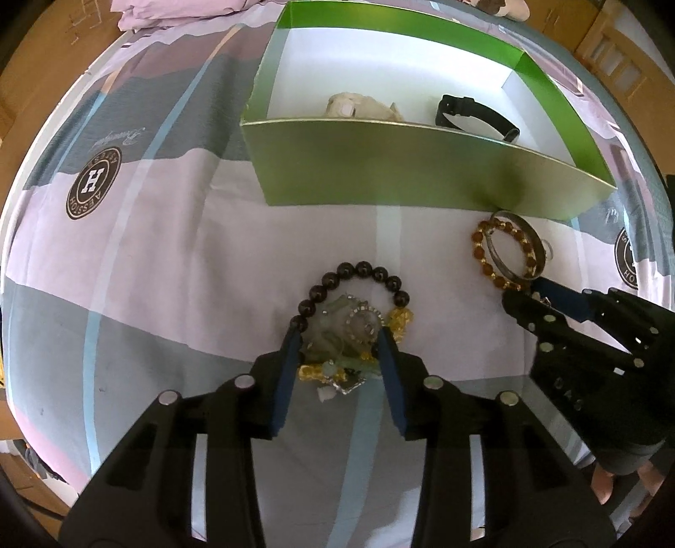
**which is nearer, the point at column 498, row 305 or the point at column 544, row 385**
The point at column 544, row 385

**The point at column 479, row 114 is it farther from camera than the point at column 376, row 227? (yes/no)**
Yes

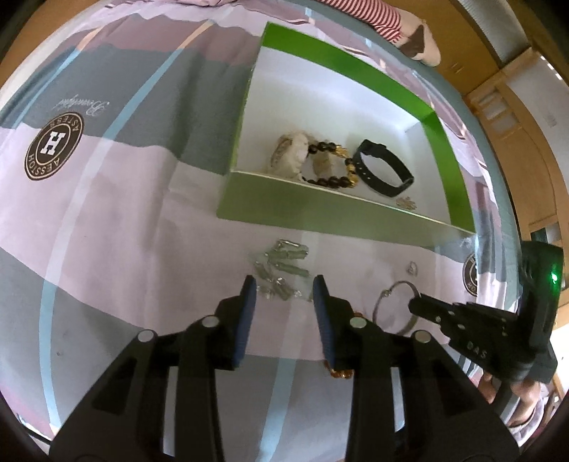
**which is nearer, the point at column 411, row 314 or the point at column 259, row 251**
The point at column 259, row 251

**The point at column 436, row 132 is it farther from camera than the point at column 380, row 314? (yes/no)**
Yes

